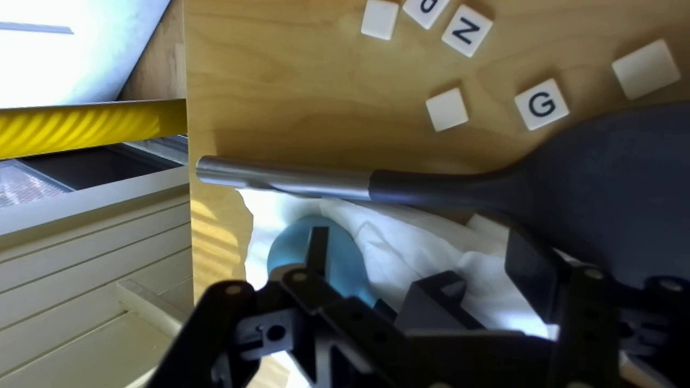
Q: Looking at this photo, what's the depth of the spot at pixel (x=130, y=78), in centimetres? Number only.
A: 156.5
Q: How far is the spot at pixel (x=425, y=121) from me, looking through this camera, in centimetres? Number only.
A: 23.1
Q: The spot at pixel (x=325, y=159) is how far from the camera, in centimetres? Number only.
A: 27.2
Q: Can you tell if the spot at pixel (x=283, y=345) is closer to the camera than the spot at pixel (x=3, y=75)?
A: yes
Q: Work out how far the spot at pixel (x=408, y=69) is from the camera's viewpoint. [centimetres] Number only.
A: 22.7
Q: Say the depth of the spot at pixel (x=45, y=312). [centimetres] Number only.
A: 54.9
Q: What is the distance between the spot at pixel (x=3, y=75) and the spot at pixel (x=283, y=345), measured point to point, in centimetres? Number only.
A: 157.9
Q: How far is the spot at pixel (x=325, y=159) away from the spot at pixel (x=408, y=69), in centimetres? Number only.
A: 8.3
